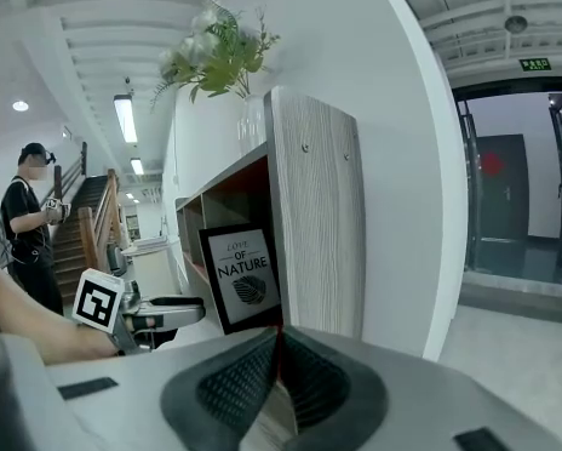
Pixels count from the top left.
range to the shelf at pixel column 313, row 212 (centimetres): 16.4
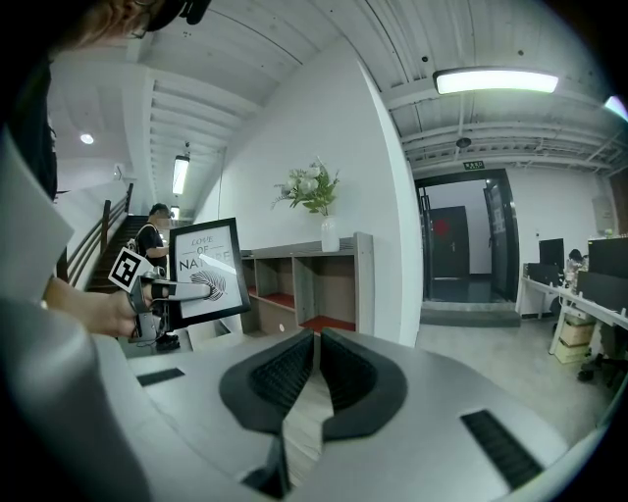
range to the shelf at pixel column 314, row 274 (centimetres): 62.6
